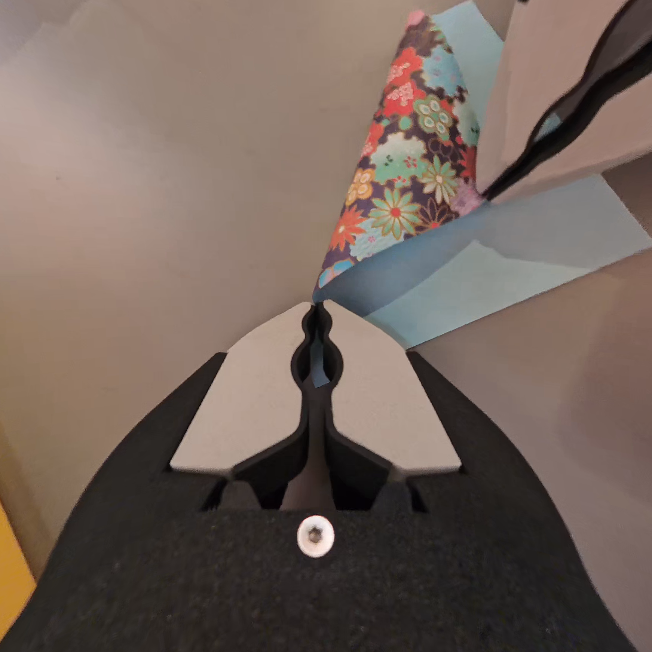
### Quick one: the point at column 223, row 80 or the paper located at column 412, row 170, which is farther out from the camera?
The point at column 223, row 80

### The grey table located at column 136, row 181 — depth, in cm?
18.3 cm

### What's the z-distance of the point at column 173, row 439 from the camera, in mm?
68 mm

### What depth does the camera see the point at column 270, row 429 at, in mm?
70 mm

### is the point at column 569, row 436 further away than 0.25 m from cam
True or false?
False

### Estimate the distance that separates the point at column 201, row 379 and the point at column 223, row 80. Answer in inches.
7.6 in

